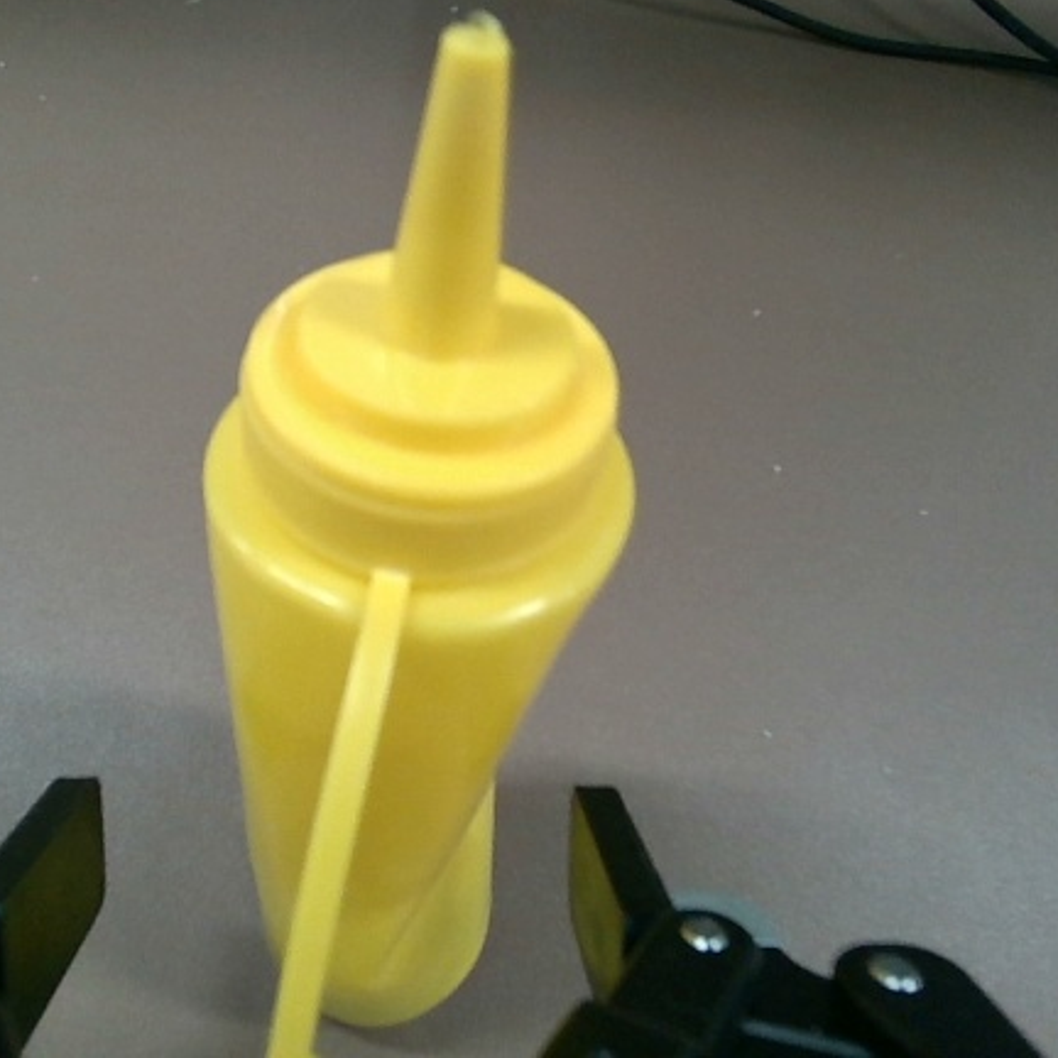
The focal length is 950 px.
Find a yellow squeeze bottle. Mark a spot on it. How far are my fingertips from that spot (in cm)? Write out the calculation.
Where the fingertips would meet: at (342, 819), depth ~ 16.4 cm
Yellow squeeze bottle: at (417, 476), depth ~ 9.5 cm
Forward = object depth - fingertip depth = 9.5 - 16.4 = -6.9 cm
Right of the fingertips ~ 1.2 cm
Down from the fingertips ~ -6.0 cm
Total distance = sqrt(forward**2 + right**2 + down**2) = sqrt((-6.9)**2 + 1.2**2 + (-6.0)**2) = 9.2 cm
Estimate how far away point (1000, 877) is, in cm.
20.9
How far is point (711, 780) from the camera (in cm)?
21.8
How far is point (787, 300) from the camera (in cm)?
28.5
